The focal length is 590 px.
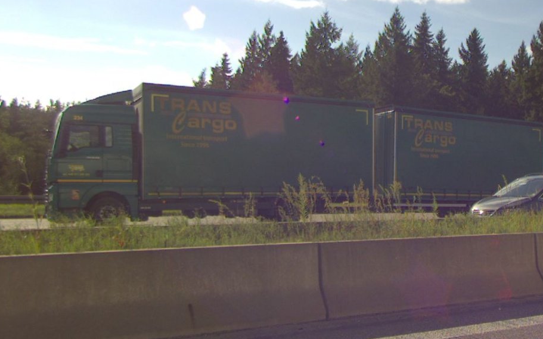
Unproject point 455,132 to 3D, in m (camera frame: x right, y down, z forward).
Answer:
(7.07, -1.37, 21.82)

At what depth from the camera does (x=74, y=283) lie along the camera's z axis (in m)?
5.77

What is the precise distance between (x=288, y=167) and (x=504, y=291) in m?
12.0

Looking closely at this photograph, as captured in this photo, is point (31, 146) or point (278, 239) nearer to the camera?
point (278, 239)

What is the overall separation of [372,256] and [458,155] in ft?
52.8

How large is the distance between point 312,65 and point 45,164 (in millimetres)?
30384

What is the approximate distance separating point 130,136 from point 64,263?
39.0ft

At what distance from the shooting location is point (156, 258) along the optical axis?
609 cm

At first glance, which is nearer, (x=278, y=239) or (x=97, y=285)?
(x=97, y=285)

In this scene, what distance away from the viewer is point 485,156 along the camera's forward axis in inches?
882

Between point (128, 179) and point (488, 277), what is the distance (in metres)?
12.1

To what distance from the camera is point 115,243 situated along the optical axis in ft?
21.6

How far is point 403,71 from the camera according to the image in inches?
2878

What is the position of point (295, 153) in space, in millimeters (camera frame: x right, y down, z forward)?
(840, -513, 19218)

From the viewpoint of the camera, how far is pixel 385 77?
7286cm

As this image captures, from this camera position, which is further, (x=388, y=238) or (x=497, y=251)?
(x=497, y=251)

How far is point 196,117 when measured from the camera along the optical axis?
59.2 ft

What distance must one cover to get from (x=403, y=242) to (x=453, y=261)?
33.8 inches

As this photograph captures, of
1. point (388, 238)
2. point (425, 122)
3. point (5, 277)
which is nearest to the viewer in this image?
point (5, 277)

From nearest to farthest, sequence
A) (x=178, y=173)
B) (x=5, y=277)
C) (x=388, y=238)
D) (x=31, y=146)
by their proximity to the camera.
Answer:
1. (x=5, y=277)
2. (x=388, y=238)
3. (x=178, y=173)
4. (x=31, y=146)

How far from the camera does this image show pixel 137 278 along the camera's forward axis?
5.98 meters

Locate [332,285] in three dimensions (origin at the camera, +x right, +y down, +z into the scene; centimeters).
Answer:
(72, 128, 671)

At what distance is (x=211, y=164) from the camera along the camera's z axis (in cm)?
1817
